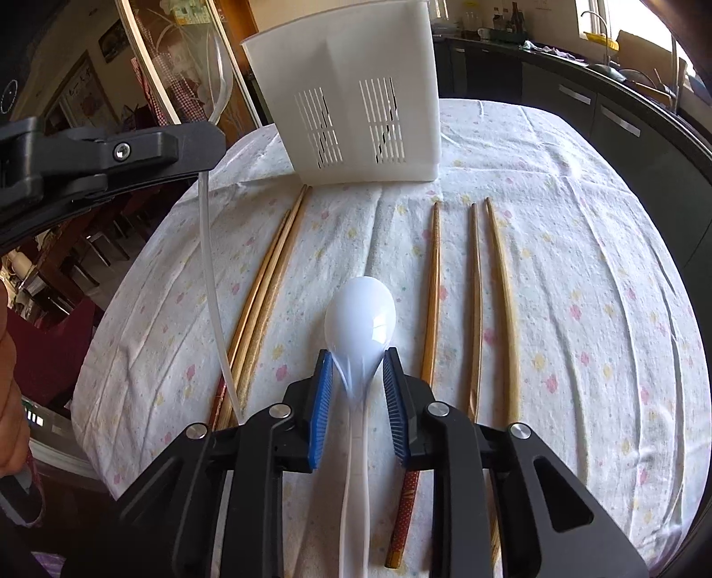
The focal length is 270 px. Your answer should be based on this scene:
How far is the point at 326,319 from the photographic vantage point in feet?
0.465

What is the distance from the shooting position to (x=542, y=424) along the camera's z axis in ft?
0.318

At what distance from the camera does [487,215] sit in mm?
180

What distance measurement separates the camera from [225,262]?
0.693ft

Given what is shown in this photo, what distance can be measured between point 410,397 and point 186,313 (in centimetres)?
18.6

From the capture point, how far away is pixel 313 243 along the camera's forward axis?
200mm

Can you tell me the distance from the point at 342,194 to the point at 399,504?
227 millimetres

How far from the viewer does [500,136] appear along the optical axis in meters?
0.252

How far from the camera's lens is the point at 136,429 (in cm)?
13.5

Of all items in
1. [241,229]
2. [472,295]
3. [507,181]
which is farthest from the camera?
[241,229]

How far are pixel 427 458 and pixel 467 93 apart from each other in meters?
1.723

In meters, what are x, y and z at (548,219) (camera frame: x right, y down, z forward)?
(0.150, -0.057, 0.167)

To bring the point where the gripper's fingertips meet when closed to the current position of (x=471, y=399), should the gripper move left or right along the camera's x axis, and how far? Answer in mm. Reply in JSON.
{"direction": "right", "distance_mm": 54}

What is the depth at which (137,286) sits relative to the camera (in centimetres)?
23.3

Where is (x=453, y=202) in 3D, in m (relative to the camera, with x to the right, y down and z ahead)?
(0.076, -0.070, 0.193)

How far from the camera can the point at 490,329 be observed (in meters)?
0.132

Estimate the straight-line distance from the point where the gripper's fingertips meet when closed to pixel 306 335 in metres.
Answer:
0.040

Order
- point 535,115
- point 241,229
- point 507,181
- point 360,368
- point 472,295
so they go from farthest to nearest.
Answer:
point 535,115
point 241,229
point 507,181
point 472,295
point 360,368

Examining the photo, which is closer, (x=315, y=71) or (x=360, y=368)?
(x=360, y=368)

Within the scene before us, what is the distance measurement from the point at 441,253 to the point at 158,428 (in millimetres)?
225

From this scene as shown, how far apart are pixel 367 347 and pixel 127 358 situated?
0.216 meters

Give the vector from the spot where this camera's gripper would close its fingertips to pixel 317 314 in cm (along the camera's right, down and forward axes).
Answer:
(-2.2, -2.4, 3.3)

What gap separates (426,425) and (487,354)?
71 millimetres

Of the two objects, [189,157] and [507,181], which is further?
[507,181]

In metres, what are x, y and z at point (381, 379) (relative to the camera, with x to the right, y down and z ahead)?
(0.013, 0.042, 0.130)

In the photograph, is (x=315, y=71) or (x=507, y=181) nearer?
(x=315, y=71)

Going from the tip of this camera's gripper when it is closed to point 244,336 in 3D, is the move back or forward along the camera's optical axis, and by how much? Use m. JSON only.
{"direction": "forward", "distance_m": 0.031}
